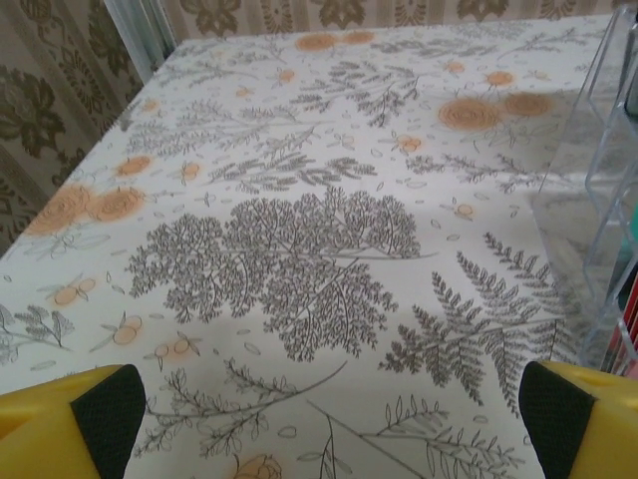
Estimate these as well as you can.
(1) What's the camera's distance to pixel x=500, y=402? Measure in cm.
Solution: 14.5 cm
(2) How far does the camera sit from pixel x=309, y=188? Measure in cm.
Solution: 23.5 cm
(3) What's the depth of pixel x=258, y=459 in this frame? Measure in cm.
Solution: 14.2 cm
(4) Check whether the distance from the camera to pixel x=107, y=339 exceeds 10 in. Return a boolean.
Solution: False
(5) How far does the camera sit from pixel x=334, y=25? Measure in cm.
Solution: 41.7 cm
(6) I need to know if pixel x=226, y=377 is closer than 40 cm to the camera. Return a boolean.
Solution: True
